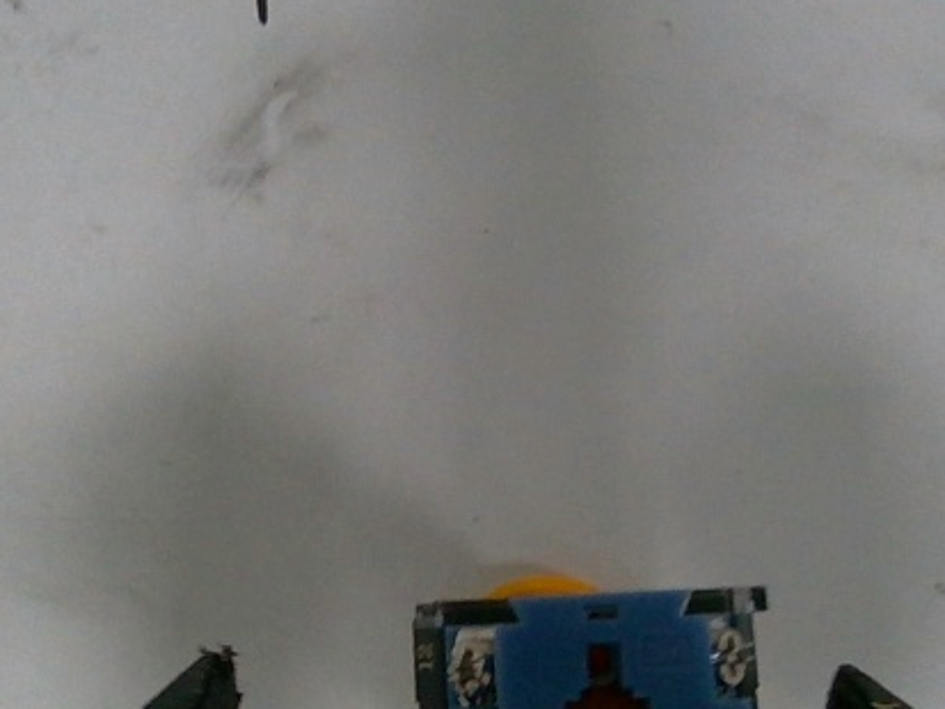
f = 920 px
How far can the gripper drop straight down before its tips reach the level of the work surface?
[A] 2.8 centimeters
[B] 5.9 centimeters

B

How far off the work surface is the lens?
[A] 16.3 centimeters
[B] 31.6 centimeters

A

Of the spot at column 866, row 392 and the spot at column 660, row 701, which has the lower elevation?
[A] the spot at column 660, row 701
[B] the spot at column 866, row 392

B

